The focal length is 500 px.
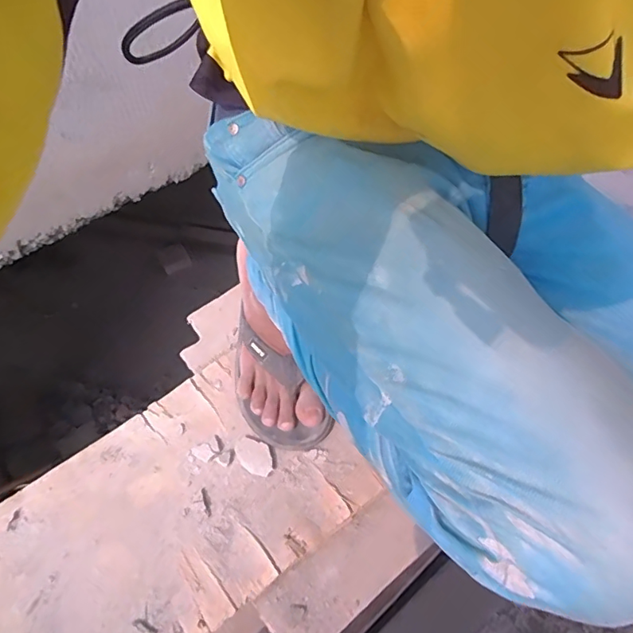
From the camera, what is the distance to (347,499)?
21.91 inches

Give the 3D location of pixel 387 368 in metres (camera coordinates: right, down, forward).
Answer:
(0.038, 0.028, 0.269)

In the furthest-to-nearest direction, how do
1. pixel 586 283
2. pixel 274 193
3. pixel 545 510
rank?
pixel 586 283
pixel 274 193
pixel 545 510

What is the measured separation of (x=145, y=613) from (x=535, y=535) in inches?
17.07

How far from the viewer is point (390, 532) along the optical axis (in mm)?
553

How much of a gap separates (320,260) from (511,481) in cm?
15.7

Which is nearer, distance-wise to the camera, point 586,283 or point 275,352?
point 586,283

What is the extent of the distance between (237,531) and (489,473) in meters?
0.381

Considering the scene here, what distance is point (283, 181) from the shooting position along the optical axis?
0.334 metres

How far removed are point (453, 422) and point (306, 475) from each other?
35.6cm

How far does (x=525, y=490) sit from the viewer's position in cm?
22.6

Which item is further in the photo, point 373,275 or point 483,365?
point 373,275

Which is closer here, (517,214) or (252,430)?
(517,214)

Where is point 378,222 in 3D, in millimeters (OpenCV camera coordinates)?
(36, -55, 286)

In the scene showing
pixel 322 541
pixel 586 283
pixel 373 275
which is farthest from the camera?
pixel 322 541

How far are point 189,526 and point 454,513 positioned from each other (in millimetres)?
384

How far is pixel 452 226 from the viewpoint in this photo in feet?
0.937

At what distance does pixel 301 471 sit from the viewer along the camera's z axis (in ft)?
1.874

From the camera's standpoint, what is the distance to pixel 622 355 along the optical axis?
356 millimetres

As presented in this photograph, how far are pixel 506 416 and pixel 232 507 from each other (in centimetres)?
40.1

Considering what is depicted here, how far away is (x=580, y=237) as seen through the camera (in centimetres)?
37.7

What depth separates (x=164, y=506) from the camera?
56.3 cm

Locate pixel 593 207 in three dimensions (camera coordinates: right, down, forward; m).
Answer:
(0.211, -0.083, 0.377)
